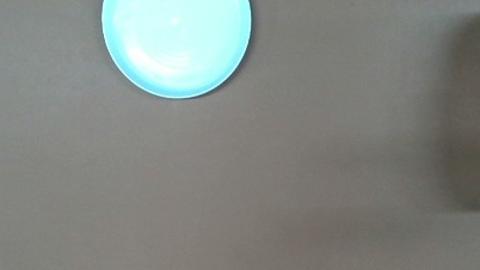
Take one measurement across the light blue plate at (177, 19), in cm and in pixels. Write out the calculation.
Real size ~ 18.6 cm
Edge pixels: (102, 19), (251, 19)
Size in the image = 251 - 102 = 149 px
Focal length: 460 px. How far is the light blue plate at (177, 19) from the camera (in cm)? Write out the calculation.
Distance from the camera = focal length * real size / size in the image = 460 * 18.6 / 149 = 57.4 cm
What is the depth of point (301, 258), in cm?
65.2
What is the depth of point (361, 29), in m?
0.584
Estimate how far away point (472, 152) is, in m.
0.615
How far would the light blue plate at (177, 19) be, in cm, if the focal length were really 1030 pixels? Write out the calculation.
Distance from the camera = focal length * real size / size in the image = 1030 * 18.6 / 149 = 128.6 cm
